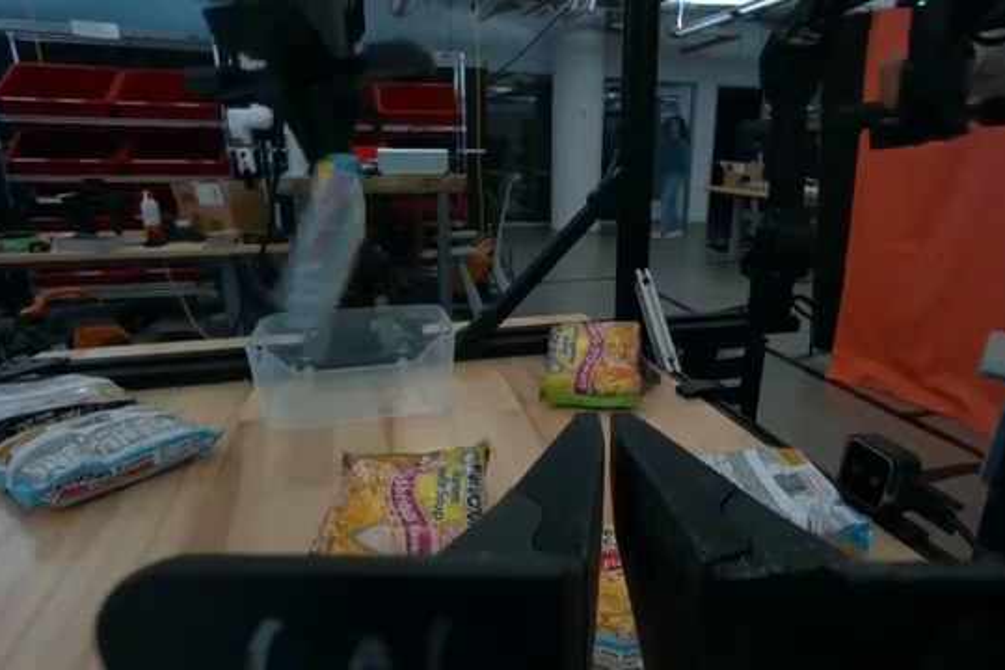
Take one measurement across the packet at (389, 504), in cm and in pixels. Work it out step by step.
Actual size ≈ 9.8 cm
Edges: (330, 510), (482, 496)
Apparent size = √((482 − 330)² + (510 − 496)²) = 153 px
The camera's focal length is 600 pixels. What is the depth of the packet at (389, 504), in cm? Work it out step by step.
Depth = focal length × actual size / apparent size = 600 × 9.8 / 153 = 38.4 cm
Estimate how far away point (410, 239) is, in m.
2.881
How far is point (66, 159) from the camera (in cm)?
307.7
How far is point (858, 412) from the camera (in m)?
2.650
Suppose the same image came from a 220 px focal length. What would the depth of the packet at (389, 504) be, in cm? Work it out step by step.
Depth = focal length × actual size / apparent size = 220 × 9.8 / 153 = 14.1 cm
